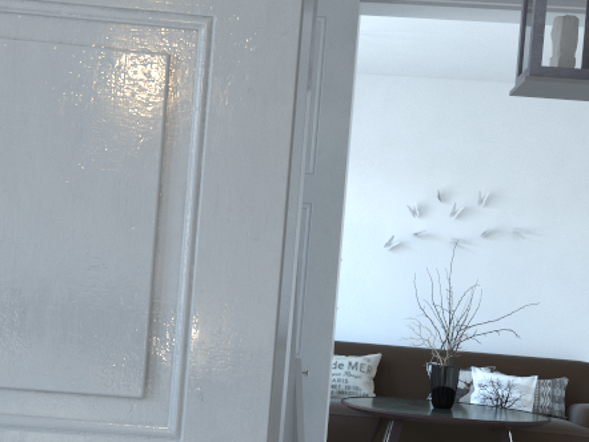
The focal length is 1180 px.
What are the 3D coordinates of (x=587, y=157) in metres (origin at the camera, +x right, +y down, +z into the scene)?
(2.11, -0.45, 8.72)

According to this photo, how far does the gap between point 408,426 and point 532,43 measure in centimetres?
491

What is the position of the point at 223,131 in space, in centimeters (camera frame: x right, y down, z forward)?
(-10, -13, 170)

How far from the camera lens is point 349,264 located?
8.77 metres

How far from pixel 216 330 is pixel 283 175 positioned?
0.79 feet

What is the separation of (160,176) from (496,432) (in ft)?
20.7

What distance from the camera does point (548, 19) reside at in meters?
3.13

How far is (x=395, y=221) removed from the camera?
28.8ft

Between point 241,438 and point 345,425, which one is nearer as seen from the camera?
point 241,438

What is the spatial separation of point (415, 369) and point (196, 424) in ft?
22.5

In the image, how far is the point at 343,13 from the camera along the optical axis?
4.76m

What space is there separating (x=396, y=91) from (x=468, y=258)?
1342 millimetres

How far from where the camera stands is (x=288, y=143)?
1705 millimetres

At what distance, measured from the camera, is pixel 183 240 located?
5.54 ft

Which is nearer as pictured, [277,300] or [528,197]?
[277,300]

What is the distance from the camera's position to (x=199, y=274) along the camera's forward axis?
1.68m

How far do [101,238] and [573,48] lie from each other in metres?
1.82

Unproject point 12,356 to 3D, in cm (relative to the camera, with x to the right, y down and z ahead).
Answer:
(-40, 19, 165)

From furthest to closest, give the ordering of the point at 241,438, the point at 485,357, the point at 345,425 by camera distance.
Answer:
1. the point at 485,357
2. the point at 345,425
3. the point at 241,438

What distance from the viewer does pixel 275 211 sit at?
5.57 feet

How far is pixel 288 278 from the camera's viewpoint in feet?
6.25

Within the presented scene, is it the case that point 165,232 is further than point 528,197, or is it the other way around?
point 528,197

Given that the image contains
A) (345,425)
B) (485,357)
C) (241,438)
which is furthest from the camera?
(485,357)
